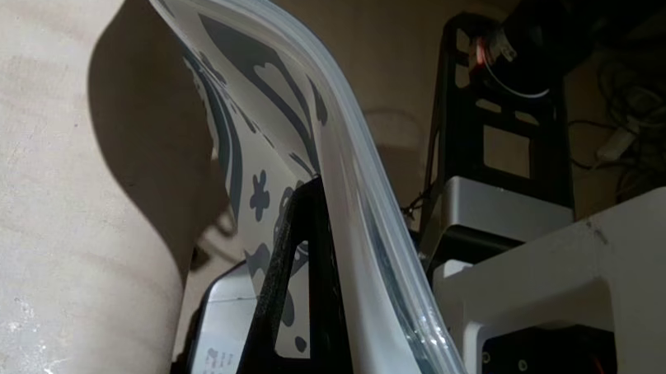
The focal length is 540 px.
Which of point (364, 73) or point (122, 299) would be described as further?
point (364, 73)

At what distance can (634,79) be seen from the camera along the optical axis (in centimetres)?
177.3

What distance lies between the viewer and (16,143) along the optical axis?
19.8 cm

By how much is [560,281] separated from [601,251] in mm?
36

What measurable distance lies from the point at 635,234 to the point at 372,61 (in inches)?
45.04

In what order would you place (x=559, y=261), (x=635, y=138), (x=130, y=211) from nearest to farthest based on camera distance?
(x=130, y=211), (x=559, y=261), (x=635, y=138)

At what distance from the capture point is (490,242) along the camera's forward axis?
20.21 inches

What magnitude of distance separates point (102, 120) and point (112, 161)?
1.9cm

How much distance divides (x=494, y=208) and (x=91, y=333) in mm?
422

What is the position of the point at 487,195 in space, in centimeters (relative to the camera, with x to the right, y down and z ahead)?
(14.8, 0.9, 53.2)

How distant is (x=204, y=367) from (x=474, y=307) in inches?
16.02

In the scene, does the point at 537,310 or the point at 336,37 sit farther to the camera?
the point at 336,37

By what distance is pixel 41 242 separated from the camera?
18.8 cm

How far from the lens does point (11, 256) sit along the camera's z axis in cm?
18.2

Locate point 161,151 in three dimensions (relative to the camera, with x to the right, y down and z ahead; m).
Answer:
(-0.074, -0.015, 0.224)

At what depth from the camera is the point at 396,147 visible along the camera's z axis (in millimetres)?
1321

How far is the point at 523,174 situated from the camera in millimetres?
585

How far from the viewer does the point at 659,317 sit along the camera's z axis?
27.1 cm

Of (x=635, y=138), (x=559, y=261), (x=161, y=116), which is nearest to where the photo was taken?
(x=161, y=116)

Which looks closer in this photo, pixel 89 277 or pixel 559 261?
pixel 89 277

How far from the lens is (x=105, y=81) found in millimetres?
224

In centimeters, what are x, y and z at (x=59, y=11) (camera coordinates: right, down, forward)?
(-12.0, -7.7, 22.8)

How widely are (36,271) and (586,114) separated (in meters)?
1.698
